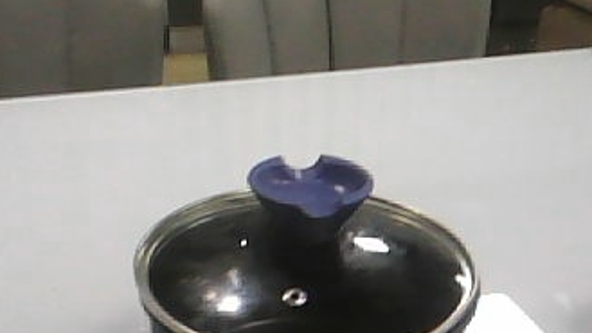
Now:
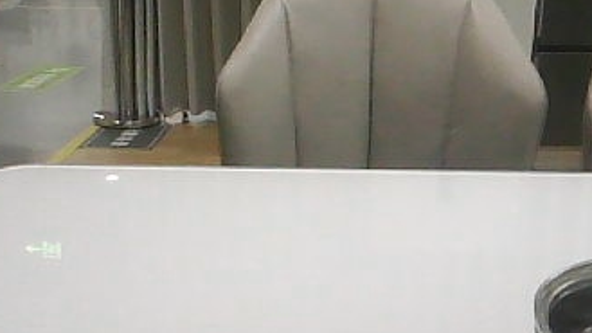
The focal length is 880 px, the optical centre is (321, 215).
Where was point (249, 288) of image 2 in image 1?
out of view
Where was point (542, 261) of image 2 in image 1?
[164, 185]
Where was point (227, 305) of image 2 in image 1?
out of view
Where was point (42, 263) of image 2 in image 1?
out of view
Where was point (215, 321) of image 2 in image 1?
out of view
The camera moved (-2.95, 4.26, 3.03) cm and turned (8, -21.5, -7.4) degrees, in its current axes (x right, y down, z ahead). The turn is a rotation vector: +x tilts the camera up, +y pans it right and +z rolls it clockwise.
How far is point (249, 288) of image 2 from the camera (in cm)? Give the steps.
In image 1: out of view, so can't triangulate
Depth ≈ 63.4 cm
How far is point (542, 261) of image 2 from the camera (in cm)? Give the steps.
In image 1: (164, 185)
Lens distortion: small
Without the rotation = (164, 185) rotated by (-8, 21.5, 7.4) degrees = (495, 311)
Disparity in y = 311 − 261 = 50 px
Pixels from centre = 311 − 215 = 96 px
Depth = (focal length × move down − pixels from centre × move ahead) / disparity = (880 × 4.26 − 96 × 3.03) / 50 = (3748.8 − 290.88) / 50 = 3457.92 / 50 = 69.2 cm
